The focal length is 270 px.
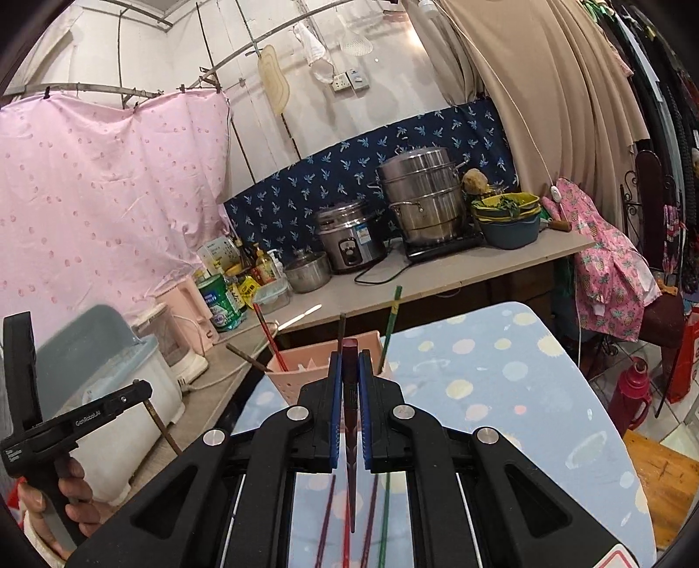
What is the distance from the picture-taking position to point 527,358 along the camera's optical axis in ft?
1.29

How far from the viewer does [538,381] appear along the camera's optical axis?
33.7cm

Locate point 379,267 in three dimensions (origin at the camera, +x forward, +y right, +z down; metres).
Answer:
(1.018, 0.108, -0.100)

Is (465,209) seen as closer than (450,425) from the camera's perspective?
No

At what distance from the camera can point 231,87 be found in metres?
1.07

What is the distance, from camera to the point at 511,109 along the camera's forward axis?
0.79 m

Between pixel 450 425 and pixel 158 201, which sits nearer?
pixel 450 425

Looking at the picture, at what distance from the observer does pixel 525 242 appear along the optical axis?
0.72 m

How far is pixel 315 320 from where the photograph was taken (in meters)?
0.80

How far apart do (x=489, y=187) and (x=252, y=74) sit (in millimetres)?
1352

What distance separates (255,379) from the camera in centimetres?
69.0

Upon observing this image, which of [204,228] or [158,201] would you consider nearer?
[158,201]

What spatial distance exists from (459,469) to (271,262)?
4.013ft

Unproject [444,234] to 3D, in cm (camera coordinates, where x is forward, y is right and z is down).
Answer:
(87.1, 31.9, -20.2)

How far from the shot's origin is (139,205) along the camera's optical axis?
0.75m

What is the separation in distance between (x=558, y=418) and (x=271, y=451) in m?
0.39

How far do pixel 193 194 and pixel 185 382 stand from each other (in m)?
0.87
